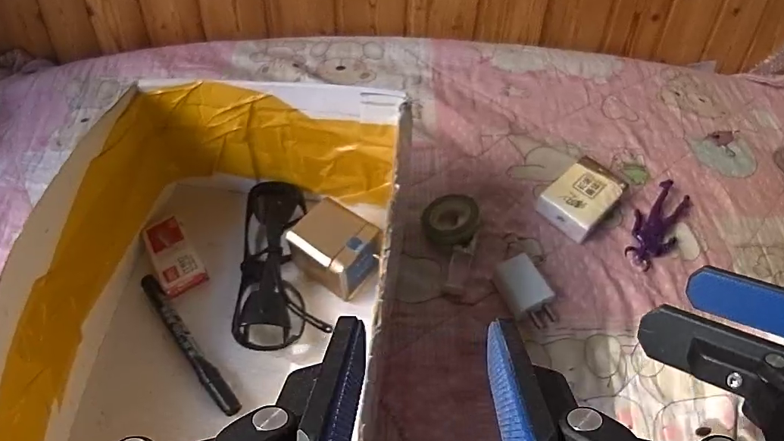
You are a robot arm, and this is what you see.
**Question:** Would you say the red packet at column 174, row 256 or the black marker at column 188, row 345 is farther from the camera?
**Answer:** The red packet, I'd say.

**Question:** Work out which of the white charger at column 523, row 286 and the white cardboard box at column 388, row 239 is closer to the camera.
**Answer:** Closer: the white cardboard box

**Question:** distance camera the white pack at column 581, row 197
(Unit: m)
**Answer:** It's roughly 0.368 m from the lens.

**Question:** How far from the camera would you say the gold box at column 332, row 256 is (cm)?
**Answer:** The gold box at column 332, row 256 sits about 29.3 cm away.

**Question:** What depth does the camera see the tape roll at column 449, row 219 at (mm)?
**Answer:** Approximately 368 mm.

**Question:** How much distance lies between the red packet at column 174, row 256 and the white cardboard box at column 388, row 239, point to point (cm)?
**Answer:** I get 19.8 cm.

